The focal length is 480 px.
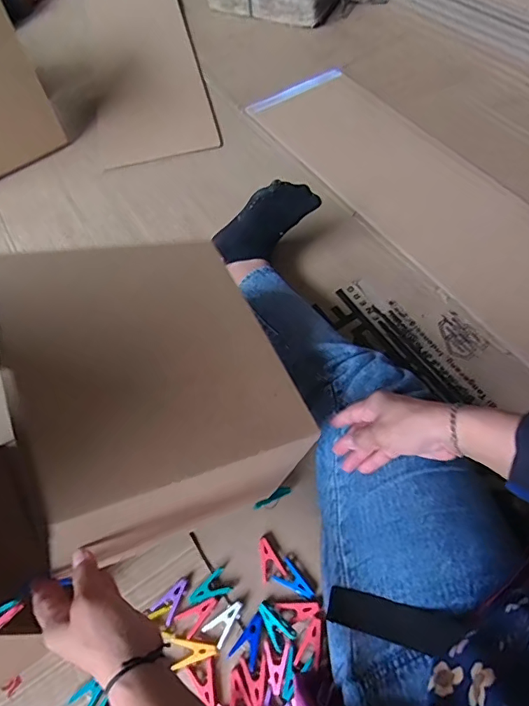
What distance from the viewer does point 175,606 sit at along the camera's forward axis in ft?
1.881

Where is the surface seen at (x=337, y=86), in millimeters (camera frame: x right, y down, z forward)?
(159, -578, 1040)

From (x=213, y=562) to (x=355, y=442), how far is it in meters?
0.270

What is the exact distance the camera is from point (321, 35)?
115.0 centimetres

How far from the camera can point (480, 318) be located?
760 mm

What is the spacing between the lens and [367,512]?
1.596ft

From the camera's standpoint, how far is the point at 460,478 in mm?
492

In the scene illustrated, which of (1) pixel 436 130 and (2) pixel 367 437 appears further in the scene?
(1) pixel 436 130

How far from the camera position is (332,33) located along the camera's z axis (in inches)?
45.86

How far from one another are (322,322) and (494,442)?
0.973 ft

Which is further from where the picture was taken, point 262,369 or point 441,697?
point 262,369

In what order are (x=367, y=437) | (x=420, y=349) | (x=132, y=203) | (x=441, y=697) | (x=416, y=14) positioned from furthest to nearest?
(x=416, y=14), (x=132, y=203), (x=420, y=349), (x=367, y=437), (x=441, y=697)

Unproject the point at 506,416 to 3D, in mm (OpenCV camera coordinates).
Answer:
(204, 53, 402)

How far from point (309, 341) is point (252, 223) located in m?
0.274

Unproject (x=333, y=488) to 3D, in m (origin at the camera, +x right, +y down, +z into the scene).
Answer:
(0.077, 0.151, 0.533)

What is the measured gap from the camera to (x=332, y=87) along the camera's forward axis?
3.400 ft

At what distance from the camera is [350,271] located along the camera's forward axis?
2.649 ft

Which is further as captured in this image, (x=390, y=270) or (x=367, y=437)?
(x=390, y=270)

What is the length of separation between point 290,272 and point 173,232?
24.2cm

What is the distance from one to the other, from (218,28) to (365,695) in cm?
134.4

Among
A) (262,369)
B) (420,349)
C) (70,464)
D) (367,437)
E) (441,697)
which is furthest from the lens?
(420,349)

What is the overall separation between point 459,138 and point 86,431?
887mm

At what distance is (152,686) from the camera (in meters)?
0.345
